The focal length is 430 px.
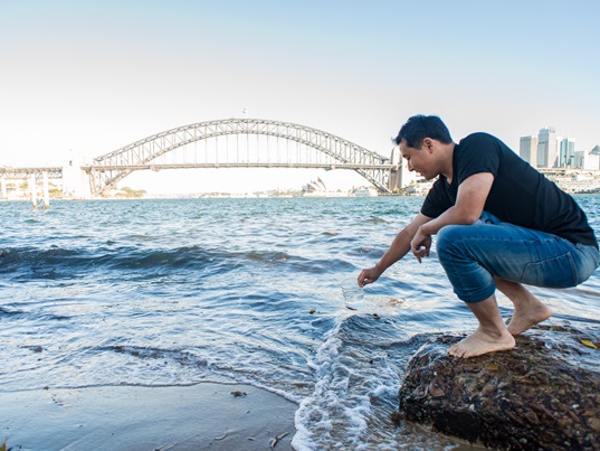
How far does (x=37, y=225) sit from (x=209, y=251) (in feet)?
35.0

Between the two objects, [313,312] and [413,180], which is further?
[413,180]

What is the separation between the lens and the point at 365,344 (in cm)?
266

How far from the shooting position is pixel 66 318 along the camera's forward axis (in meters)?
3.22

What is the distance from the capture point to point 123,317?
10.7ft

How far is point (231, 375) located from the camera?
7.06 feet

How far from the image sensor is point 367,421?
5.65 feet

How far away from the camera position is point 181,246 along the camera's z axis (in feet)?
24.1

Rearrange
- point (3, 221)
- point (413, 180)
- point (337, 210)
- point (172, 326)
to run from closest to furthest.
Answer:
point (172, 326)
point (3, 221)
point (337, 210)
point (413, 180)

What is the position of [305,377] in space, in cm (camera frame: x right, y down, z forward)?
(3, 76, 216)

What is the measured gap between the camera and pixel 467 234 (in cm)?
171

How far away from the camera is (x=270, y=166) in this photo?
208 ft

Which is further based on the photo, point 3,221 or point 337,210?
point 337,210

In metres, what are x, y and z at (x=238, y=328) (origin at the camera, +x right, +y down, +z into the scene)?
(-0.43, 0.72, 3.00)

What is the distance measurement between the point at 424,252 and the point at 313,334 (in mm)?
1166

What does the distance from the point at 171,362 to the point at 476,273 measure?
5.27 feet

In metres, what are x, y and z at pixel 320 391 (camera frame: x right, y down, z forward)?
(0.09, 0.76, 1.99)

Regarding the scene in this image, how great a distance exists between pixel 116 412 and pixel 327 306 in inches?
86.7

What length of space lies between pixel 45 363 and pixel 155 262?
3.97 meters

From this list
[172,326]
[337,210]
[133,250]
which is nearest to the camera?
[172,326]

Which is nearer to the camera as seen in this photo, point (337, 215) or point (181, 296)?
point (181, 296)

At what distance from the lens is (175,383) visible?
2.04 metres

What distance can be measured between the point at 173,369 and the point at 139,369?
177 millimetres
